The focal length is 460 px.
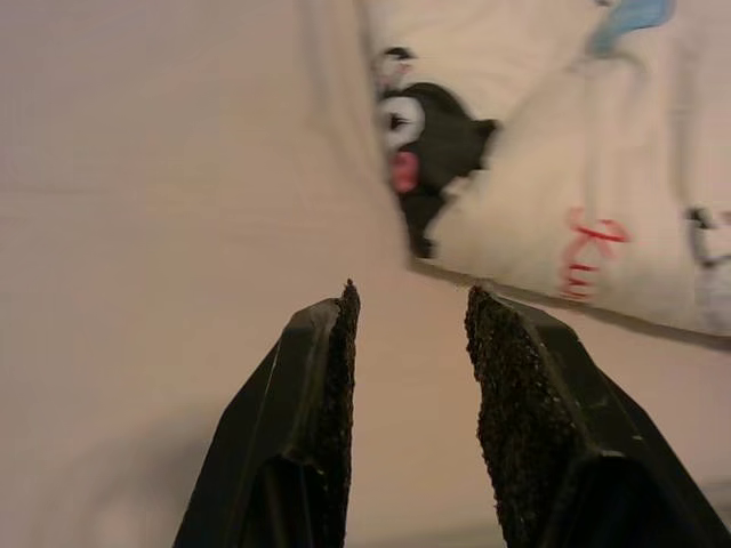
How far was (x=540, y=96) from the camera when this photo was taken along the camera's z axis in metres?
0.420

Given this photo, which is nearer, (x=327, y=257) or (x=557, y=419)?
(x=557, y=419)

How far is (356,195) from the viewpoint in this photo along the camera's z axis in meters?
0.426

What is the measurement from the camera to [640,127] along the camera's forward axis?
15.03 inches

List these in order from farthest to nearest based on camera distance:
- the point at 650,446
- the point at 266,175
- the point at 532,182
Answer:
the point at 266,175 → the point at 532,182 → the point at 650,446

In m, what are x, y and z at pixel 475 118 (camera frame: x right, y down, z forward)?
(0.097, -0.137, 0.422)

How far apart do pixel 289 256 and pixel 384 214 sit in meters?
0.096

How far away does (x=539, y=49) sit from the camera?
1.592ft

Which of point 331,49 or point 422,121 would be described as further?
point 331,49

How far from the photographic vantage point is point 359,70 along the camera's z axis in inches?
20.13

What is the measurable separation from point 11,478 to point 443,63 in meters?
0.479

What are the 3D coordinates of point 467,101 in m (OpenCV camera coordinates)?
(0.092, -0.157, 0.433)

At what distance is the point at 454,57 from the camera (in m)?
0.460

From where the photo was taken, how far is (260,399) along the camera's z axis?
0.069 m

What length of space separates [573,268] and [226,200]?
29.4cm

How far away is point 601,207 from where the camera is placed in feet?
1.137

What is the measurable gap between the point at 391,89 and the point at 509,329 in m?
0.416

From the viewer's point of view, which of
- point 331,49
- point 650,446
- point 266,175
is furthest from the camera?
point 331,49

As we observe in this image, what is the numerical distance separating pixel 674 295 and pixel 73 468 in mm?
440

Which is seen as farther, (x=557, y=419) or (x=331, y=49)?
(x=331, y=49)

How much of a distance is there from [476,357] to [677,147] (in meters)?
0.370

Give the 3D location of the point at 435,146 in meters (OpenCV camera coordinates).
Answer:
(0.059, -0.107, 0.410)

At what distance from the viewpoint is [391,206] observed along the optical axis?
42.5cm
